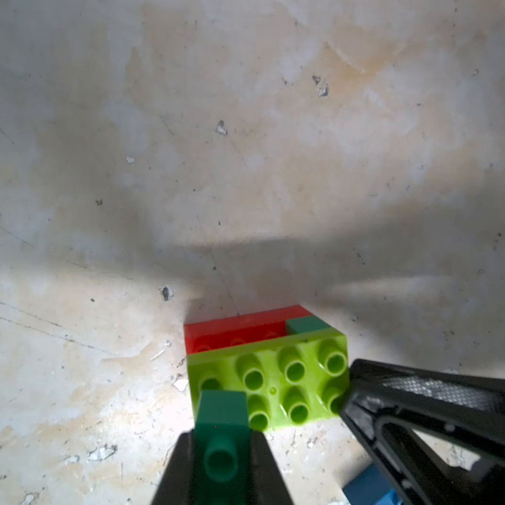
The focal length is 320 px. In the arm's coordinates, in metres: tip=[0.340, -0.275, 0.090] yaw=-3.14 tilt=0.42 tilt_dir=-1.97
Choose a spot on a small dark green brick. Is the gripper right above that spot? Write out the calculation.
Small dark green brick: at (221, 410)
Spot straight below the gripper: (214, 401)
Gap right in the image ~ -0.002 m
Gap up in the image ~ 0.012 m, ignoring height (the point only appears below the landing spot because of the viewpoint)
Image right, in the arm's axes = (cos(yaw), sin(yaw)) = (cos(-3.14), sin(-3.14)) = (-1.000, -0.002)
Image up, in the arm's axes = (-sin(yaw), cos(yaw)) = (0.002, -1.000)
Move = gap right * image right + gap up * image up = -0.002 * (-1.000, -0.002) + 0.012 * (0.002, -1.000) = (0.002, -0.012) m
Target = tip + move = (0.340, -0.275) + (0.002, -0.012) = (0.342, -0.287) m
Distance to move = sqrt(0.002**2 + (-0.012)**2) = 0.012 m
Lined up (within 0.02 m)? 0.012 < 0.02, so yes
